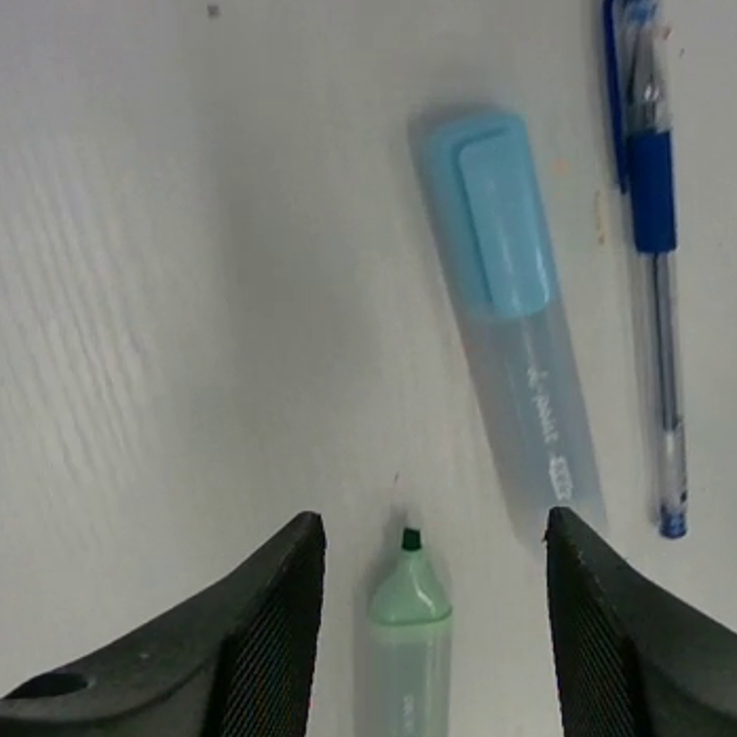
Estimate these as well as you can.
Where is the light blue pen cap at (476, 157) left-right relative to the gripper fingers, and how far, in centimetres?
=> 1.0 centimetres to the right.
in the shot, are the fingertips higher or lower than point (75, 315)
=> Lower.
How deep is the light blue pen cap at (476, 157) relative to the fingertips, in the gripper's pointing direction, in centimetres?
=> Roughly 8.1 centimetres.
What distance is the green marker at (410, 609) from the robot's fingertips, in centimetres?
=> Roughly 8.8 centimetres.
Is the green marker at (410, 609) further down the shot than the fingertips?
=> Yes.
